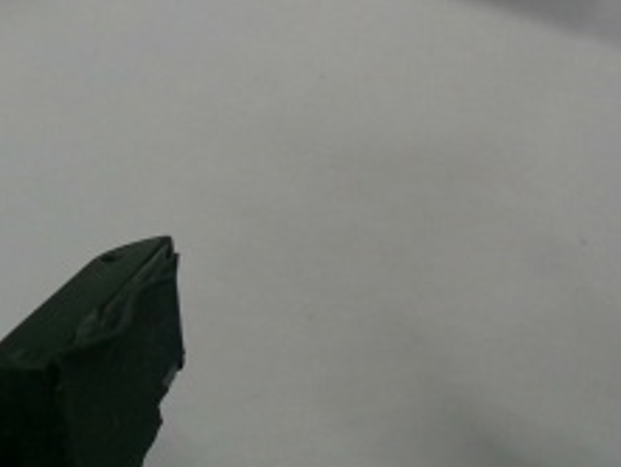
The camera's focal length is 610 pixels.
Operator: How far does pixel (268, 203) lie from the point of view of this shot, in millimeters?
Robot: 167 millimeters
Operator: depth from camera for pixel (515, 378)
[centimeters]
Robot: 13.6 centimeters
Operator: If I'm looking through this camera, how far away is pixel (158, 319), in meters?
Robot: 0.087 meters
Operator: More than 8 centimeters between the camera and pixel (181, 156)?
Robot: yes
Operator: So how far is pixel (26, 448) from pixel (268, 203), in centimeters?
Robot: 10.7 centimeters
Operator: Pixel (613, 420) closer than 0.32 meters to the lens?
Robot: yes
